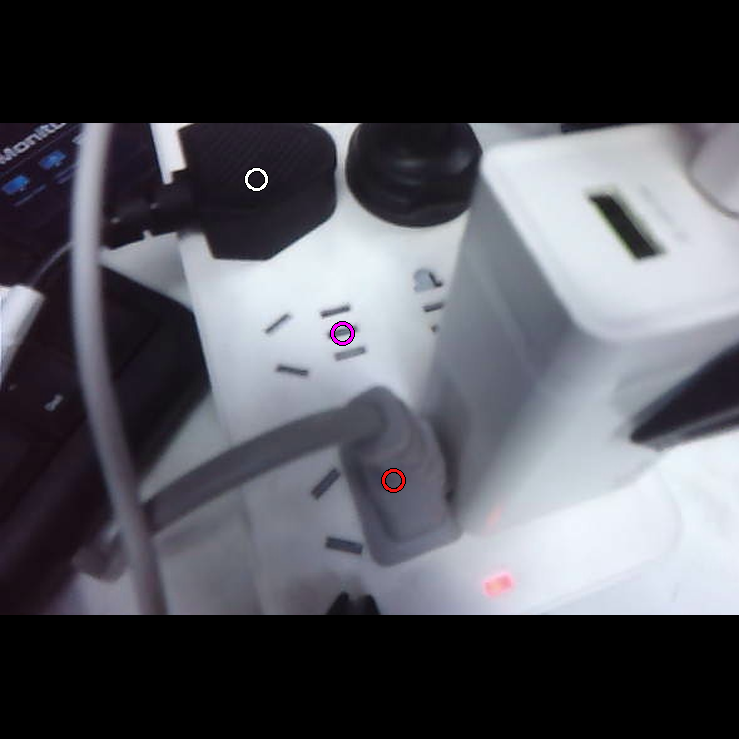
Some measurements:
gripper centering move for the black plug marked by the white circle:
Left: 1.1 inches / up: 2.1 inches.
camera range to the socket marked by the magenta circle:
5.5 inches.
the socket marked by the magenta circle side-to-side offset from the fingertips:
Left: 0.3 inches.
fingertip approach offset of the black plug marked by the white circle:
3.0 inches.
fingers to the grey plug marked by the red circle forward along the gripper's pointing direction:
0.4 inches.
